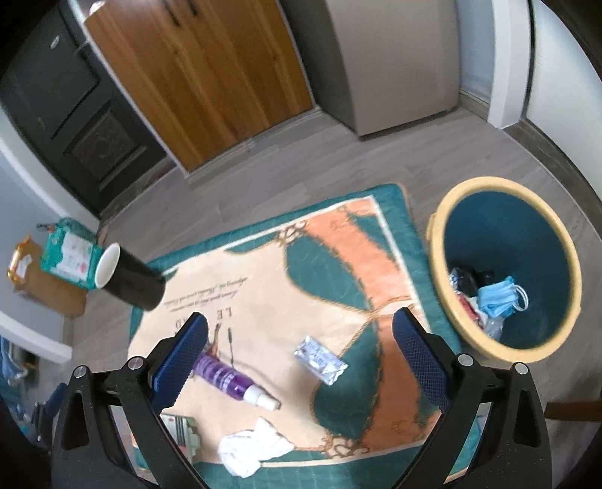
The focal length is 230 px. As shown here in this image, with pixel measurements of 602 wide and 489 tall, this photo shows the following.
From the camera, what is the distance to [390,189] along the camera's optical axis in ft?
1.079

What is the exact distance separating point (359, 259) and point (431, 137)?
71.4 cm

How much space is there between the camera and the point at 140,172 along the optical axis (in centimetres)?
118.1

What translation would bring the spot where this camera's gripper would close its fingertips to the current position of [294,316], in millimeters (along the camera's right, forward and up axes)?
(-10, 146, -47)

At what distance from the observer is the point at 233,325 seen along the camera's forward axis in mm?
293

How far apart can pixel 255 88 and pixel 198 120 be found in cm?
24.0

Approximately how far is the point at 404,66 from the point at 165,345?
88.2 centimetres

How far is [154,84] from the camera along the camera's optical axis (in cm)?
51.1

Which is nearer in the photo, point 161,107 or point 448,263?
point 448,263

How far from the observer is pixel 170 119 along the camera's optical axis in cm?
64.2

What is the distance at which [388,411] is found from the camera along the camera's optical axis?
0.183m

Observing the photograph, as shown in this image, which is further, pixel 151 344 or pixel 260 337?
pixel 151 344

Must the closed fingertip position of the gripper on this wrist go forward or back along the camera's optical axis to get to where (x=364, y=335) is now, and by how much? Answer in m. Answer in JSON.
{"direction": "forward", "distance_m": 0.108}

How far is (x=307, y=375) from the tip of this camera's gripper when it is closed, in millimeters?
148

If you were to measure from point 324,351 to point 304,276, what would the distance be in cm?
10.0

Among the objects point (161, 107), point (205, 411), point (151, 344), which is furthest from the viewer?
point (161, 107)

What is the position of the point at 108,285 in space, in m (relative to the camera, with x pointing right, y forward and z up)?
(-0.295, 0.260, -0.056)

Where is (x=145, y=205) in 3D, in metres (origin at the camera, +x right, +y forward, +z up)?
(-0.836, 1.026, 0.231)

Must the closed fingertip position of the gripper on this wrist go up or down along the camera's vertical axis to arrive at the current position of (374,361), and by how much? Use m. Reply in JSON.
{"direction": "down", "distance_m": 0.084}

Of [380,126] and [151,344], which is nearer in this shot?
[151,344]

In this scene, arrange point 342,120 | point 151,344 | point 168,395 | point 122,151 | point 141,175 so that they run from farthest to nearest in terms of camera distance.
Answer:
point 141,175
point 122,151
point 342,120
point 151,344
point 168,395

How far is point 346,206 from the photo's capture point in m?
0.325

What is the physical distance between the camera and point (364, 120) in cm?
68.1

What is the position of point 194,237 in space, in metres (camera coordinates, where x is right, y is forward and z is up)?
(-0.380, 0.760, 0.041)

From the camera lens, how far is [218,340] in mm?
286

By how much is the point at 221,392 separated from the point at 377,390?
0.633ft

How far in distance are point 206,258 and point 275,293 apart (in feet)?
0.470
